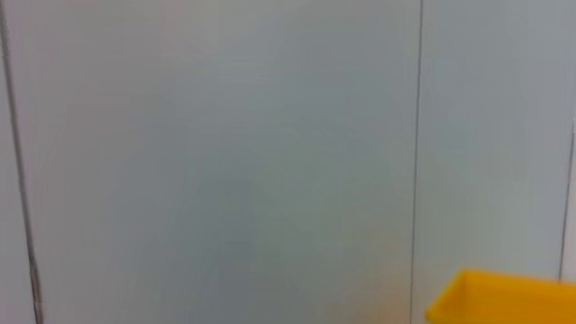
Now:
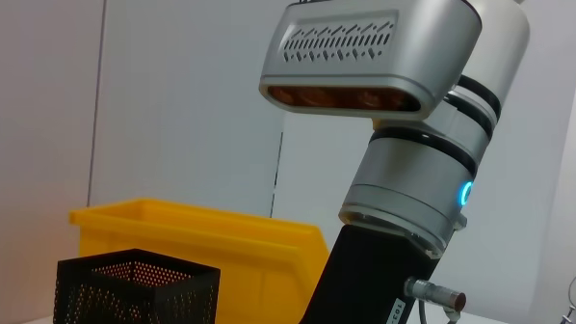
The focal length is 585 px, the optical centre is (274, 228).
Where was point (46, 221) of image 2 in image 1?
[383, 303]
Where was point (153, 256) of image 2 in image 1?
out of view
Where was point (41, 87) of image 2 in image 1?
[375, 192]
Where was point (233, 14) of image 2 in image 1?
[521, 59]
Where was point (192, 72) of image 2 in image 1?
[487, 130]
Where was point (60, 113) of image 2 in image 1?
[389, 209]
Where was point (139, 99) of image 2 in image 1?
[445, 174]
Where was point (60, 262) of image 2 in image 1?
out of view
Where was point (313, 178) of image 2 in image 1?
out of view
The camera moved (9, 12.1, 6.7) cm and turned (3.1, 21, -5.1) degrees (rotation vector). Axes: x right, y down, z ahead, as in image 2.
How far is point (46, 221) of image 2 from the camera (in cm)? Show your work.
Same point in image 1: (383, 303)
Lens distortion: small
Corrected for the turn = (383, 303) rotated by (-3.1, -21, 5.1) degrees = (158, 336)
Disparity in y = 336 - 221 = 115 px
Pixels from centre = 336 - 228 = 108 px
Depth = (focal length * move down - pixels from centre * move ahead) / disparity = (585 * 12.1 - 108 * 6.7) / 115 = (7078.5 - 723.6) / 115 = 6354.9 / 115 = 55.3 cm
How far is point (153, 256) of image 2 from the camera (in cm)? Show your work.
Same point in image 1: out of view, so can't triangulate
Estimated depth: about 40.5 cm
